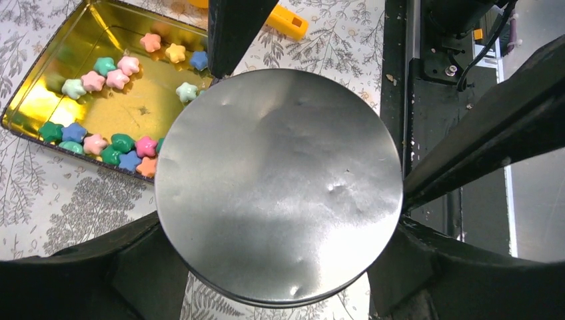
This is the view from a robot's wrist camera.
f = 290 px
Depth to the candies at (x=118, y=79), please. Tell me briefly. It's about 324 millimeters away.
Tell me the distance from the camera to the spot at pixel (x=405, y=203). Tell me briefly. About 101 millimeters from the camera.
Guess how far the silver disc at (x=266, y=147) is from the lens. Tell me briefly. That's 96 millimeters.
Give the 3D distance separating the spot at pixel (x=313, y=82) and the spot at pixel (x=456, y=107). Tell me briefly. Estimated: 344 millimeters.
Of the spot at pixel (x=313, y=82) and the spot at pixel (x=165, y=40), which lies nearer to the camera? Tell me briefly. The spot at pixel (x=313, y=82) is closest.
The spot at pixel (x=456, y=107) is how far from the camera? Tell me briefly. Depth: 371 millimeters.
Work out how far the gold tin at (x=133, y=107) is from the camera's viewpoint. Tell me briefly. That's 330 millimeters.
